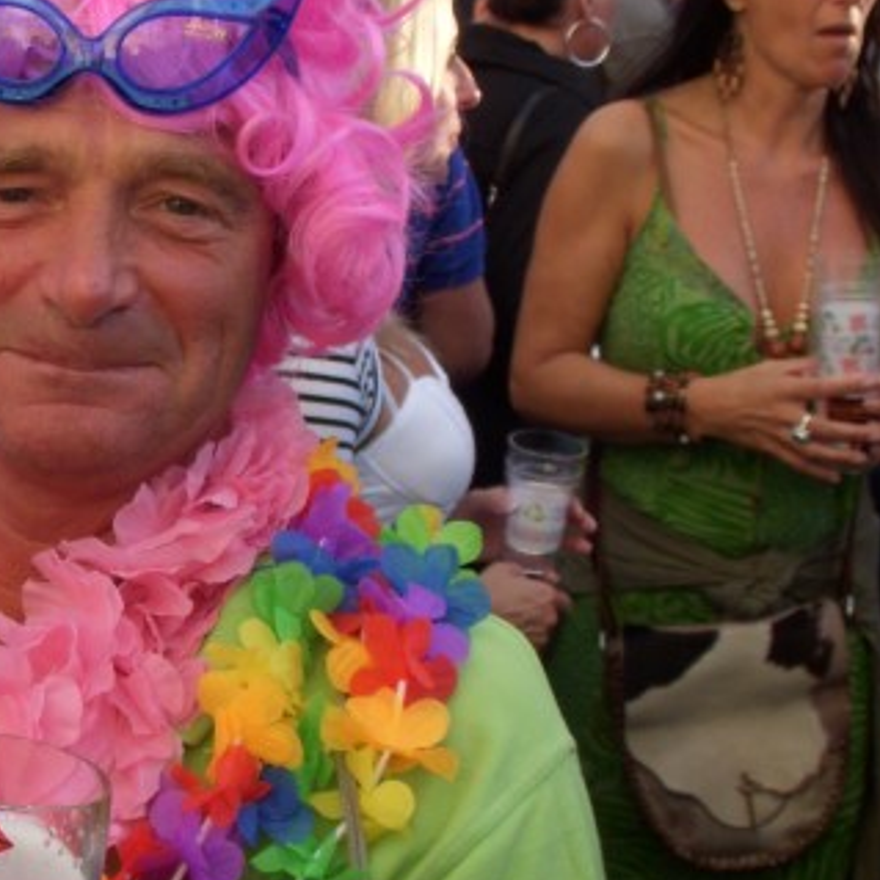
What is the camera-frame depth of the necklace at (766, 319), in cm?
238.8
